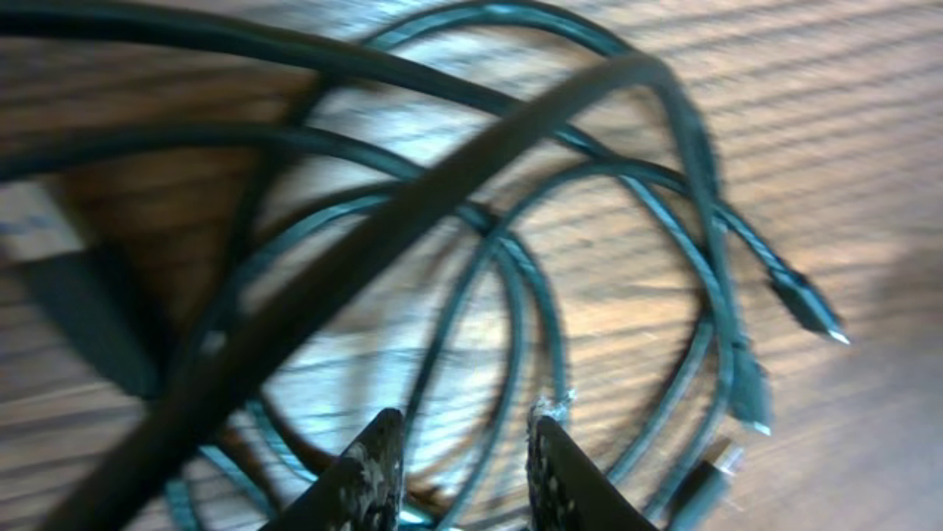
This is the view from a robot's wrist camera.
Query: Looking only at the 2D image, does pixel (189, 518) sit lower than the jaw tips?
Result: yes
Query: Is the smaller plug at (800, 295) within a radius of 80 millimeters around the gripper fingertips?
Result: no
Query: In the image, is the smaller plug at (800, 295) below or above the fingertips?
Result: above
